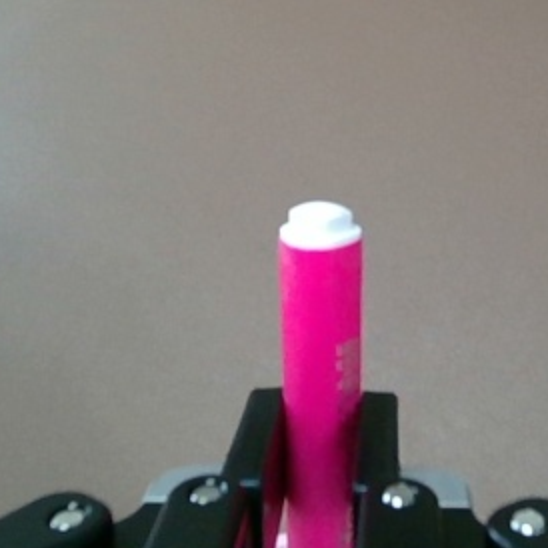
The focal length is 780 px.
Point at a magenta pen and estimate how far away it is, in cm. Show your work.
Pixel: (319, 237)
Endpoints: (287, 420), (357, 420)
Size in pixels = 357 - 287 = 70 px
True size ~ 1.3 cm
Distance = focal length * true size / size in pixels = 780 * 1.3 / 70 = 14.5 cm
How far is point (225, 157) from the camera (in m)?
0.380
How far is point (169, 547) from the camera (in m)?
0.105
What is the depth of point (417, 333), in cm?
31.8
